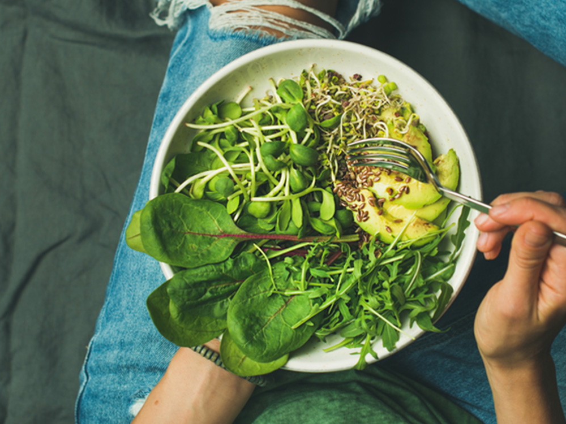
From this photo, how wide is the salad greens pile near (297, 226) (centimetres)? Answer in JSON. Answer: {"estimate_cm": 17.1}
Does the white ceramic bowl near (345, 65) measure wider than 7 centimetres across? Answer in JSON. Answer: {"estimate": true}
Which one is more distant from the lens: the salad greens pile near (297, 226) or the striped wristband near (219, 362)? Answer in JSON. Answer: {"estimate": "striped wristband"}
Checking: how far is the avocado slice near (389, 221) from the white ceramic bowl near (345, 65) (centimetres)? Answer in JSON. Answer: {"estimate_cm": 9.1}
